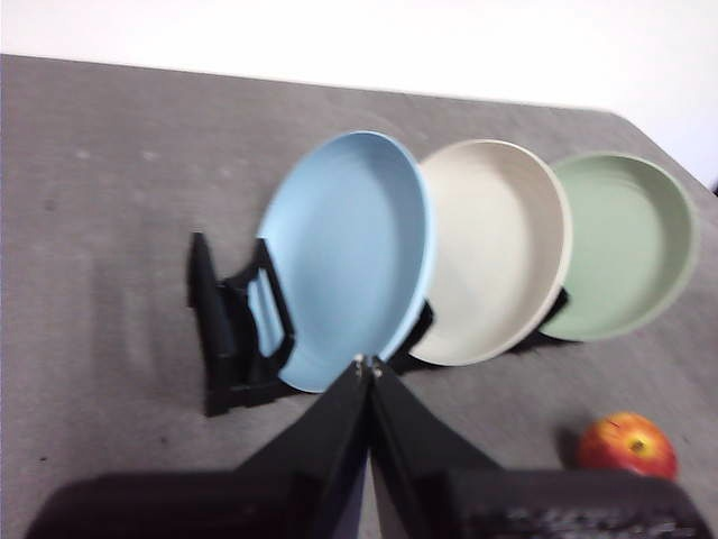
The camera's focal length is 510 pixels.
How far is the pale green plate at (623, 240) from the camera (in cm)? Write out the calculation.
Physical span ≈ 18.4 cm
Opposite edges: (614, 335), (628, 156)
Span in the image = √((628 - 614)² + (335 - 156)²) = 180 px
Distance from the camera = focal length · physical span / span in the image = 510 · 18.4 / 180 = 52.1 cm
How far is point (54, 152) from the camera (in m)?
0.522
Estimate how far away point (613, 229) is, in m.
0.515
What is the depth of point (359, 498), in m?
0.115
